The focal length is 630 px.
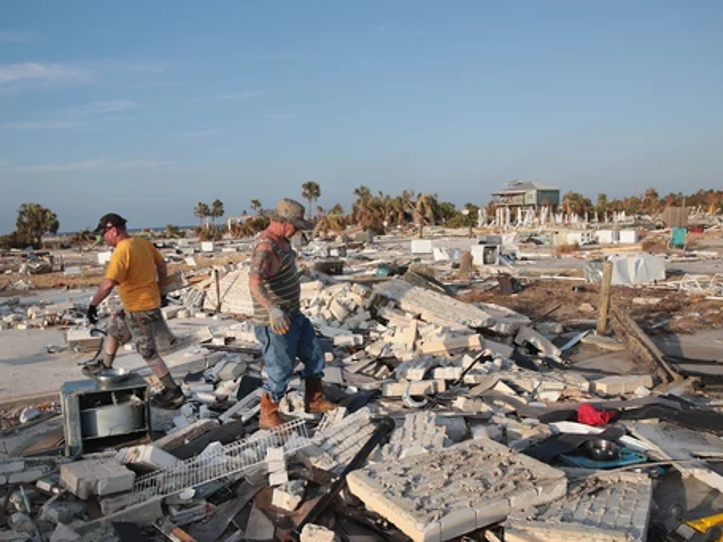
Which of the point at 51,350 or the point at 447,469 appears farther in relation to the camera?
the point at 51,350

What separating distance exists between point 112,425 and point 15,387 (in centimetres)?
295

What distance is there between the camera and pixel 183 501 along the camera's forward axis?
155 inches

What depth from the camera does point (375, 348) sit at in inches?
320

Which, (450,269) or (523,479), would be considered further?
(450,269)

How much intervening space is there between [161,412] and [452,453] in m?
2.94

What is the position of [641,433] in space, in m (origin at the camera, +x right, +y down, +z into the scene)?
(2.24, 1.31, 5.19)

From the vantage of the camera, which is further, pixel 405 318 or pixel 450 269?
pixel 450 269

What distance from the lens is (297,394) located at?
19.2 feet

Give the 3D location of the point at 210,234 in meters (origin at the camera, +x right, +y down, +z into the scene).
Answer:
(-12.24, -2.95, 49.96)

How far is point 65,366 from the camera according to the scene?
25.5ft

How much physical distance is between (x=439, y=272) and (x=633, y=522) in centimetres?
1664

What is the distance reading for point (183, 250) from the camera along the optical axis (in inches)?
1289

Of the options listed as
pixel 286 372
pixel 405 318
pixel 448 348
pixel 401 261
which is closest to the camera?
pixel 286 372

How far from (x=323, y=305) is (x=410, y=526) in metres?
7.14

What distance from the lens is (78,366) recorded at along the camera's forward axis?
7731 millimetres

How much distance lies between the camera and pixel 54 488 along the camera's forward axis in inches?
156

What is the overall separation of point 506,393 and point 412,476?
2609 mm

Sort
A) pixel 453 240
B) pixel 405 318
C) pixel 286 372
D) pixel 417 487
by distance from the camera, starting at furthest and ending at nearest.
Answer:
1. pixel 453 240
2. pixel 405 318
3. pixel 286 372
4. pixel 417 487

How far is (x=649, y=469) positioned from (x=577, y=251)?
23866 mm

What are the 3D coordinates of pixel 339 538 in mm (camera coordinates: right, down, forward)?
(-129, 1531, 3541)

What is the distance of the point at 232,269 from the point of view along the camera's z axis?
14549 mm

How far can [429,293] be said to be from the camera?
1061 cm
